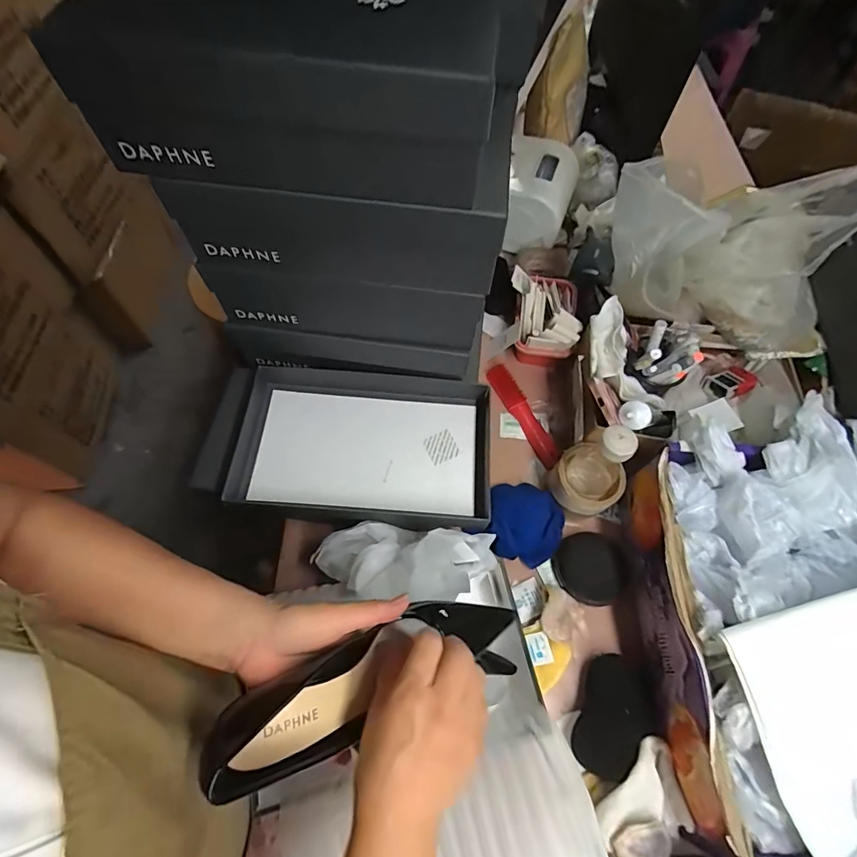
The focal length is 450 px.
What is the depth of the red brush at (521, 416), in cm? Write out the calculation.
Edges: (491, 365), (555, 464)
Physical span across the view ~ 18.9 cm
Apparent span = sqrt((555 - 491)**2 + (464 - 365)**2) = 118 px
Depth = focal length * physical span / apparent span = 450 * 18.9 / 118 = 72.1 cm
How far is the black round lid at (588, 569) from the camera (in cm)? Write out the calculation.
Edges: (551, 567), (625, 567)
Physical span across the view ~ 9.8 cm
Apparent span = 625 - 551 = 74 px
Depth = focal length * physical span / apparent span = 450 * 9.8 / 74 = 59.6 cm
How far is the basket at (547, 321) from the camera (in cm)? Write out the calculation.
Edges: (546, 277), (546, 364)
Physical span across the view ~ 14.5 cm
Apparent span = 364 - 277 = 87 px
Depth = focal length * physical span / apparent span = 450 * 14.5 / 87 = 75.0 cm
